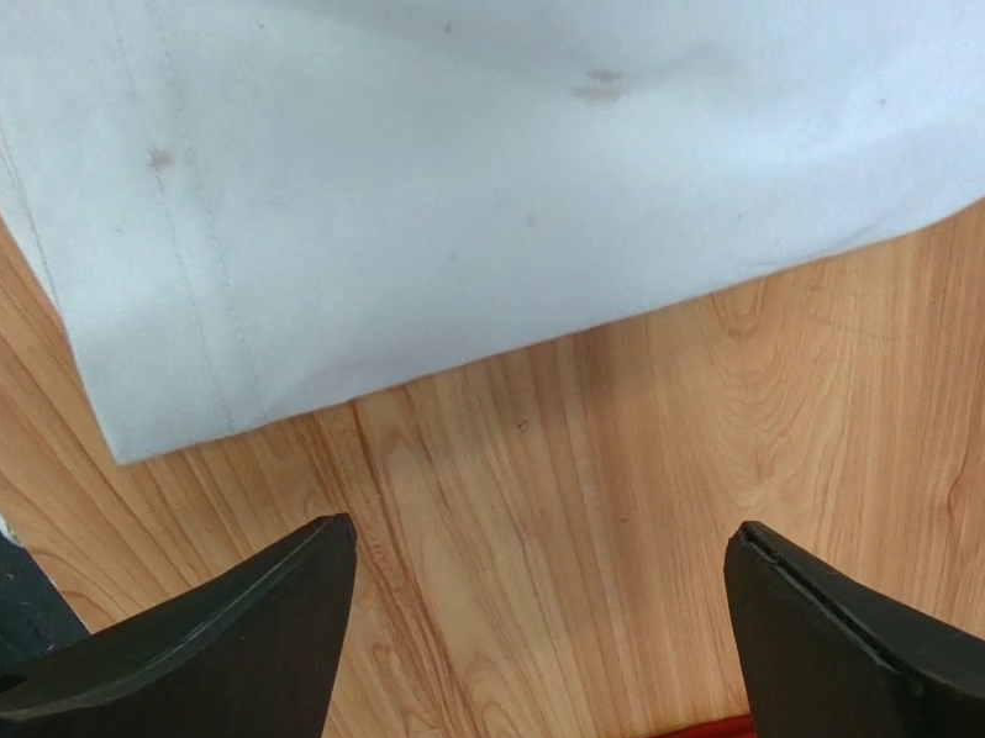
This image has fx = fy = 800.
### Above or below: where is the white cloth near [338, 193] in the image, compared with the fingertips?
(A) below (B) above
(B) above

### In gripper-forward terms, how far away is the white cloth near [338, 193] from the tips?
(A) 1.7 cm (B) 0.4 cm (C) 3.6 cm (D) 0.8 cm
(C) 3.6 cm

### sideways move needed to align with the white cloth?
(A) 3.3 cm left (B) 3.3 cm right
(A) 3.3 cm left

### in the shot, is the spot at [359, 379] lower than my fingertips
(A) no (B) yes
(A) no

